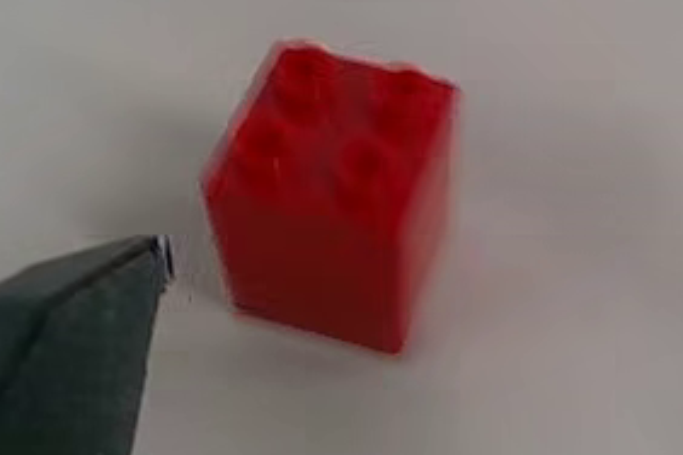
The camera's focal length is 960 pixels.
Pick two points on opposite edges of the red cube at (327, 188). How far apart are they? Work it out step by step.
Physical size ≈ 4.8 cm
Opposite edges: (290, 325), (363, 62)
Size in pixels = sqrt((363 - 290)^2 + (325 - 62)^2) = 273 px
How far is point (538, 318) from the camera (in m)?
0.169
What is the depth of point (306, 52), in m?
0.160
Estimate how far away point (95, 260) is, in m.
0.089
